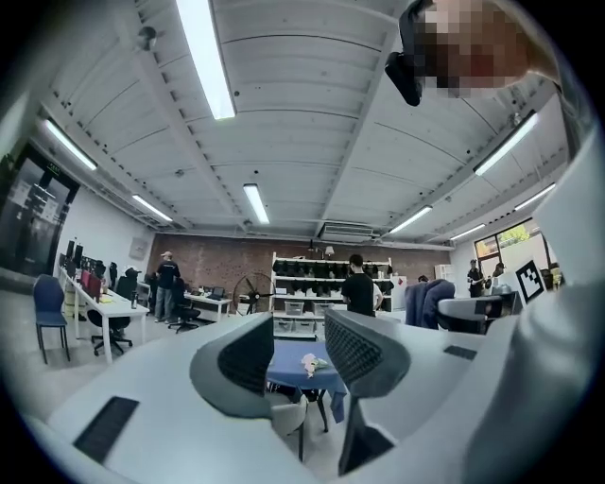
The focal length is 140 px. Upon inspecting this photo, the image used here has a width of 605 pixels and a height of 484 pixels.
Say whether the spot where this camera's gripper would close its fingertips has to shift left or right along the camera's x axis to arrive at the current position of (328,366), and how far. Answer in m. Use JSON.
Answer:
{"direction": "right", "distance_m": 0.202}

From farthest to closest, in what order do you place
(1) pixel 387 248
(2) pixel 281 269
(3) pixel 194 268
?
1. (1) pixel 387 248
2. (3) pixel 194 268
3. (2) pixel 281 269

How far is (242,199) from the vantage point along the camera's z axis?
110.39 inches

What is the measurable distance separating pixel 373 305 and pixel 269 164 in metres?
2.495

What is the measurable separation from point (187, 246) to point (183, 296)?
6.051 ft

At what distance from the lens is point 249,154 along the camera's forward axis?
5.685ft

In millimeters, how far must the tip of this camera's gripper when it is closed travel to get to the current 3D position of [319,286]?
3187

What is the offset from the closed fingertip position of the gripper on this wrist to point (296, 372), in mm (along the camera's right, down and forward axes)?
(-33, 818, 645)

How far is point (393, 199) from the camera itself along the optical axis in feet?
8.337

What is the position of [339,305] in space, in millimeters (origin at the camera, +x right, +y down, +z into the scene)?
(885, 1412, 2963)

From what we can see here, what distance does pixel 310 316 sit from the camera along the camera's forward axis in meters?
2.890

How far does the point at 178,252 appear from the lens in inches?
147.63

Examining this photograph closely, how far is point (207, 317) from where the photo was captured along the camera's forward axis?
3.189 metres

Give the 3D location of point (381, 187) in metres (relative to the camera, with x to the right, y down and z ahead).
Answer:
(1.454, -0.986, 2.256)

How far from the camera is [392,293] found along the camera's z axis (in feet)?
10.147

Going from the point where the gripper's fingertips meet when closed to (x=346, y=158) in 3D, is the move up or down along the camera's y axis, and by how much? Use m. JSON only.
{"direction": "up", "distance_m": 1.154}

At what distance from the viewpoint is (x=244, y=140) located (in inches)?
59.61

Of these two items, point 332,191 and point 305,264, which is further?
point 305,264

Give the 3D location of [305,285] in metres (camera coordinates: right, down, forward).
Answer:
(0.130, 0.973, 3.180)

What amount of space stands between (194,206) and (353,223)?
13.073 ft

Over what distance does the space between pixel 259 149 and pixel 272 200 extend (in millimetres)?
1226

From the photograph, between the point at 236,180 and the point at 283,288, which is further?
the point at 283,288

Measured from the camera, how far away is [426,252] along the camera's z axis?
13.579 feet

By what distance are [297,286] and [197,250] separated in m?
3.269

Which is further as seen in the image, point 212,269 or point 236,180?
point 212,269

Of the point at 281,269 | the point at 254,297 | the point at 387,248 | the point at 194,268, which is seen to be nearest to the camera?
the point at 254,297

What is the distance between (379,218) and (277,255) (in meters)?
2.902
